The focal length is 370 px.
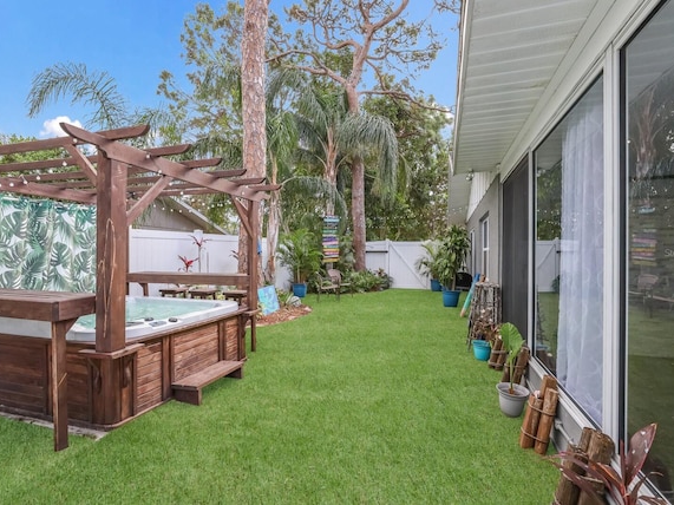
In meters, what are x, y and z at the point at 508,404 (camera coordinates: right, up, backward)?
(1.31, -1.16, -2.82)

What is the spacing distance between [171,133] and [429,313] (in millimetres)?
6166

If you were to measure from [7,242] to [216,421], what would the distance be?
3221 mm

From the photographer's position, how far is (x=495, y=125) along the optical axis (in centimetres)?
378

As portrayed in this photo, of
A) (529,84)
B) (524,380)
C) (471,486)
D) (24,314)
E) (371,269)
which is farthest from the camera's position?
(371,269)

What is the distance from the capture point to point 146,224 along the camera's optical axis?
9987 millimetres

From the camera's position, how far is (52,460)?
7.34ft

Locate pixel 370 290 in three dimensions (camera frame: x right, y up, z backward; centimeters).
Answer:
(96, -113, -1077)

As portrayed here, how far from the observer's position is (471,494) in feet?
6.32

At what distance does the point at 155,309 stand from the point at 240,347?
125 centimetres

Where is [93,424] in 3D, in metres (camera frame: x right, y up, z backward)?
(-1.78, -1.25, -2.65)

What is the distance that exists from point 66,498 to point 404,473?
1.81 metres

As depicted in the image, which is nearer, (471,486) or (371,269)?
(471,486)

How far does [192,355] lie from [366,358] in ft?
6.27

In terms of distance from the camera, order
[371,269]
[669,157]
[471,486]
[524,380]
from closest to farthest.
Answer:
[669,157], [471,486], [524,380], [371,269]

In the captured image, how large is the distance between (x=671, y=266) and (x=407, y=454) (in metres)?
1.71

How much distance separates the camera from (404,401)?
307cm

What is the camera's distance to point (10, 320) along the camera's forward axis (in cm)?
284

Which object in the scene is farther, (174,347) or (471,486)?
(174,347)

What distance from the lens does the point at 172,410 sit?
296 centimetres

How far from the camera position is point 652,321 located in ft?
5.17

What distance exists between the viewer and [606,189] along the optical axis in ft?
6.10

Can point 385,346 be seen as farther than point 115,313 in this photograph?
Yes
